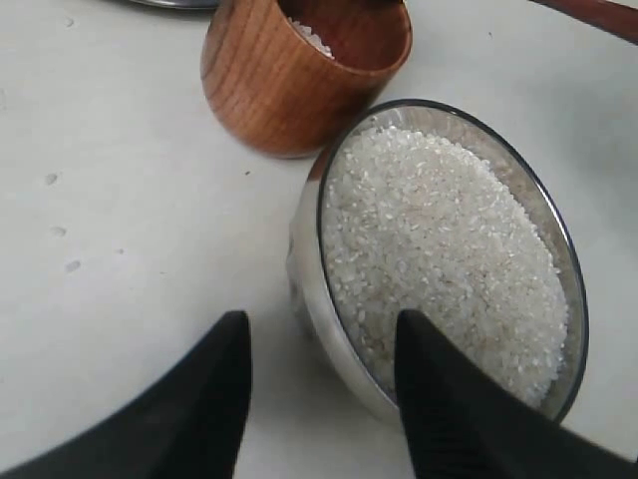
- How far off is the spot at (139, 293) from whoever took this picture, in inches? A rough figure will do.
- 7 inches from the camera.
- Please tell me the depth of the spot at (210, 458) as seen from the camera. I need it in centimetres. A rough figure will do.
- About 8 centimetres.
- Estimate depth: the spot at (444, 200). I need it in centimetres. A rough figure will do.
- The camera is 22 centimetres from the spot at (444, 200).
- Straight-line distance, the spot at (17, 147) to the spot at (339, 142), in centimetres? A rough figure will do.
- It comes to 12 centimetres.
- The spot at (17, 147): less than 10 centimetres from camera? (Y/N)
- N
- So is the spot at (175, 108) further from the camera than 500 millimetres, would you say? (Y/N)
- N
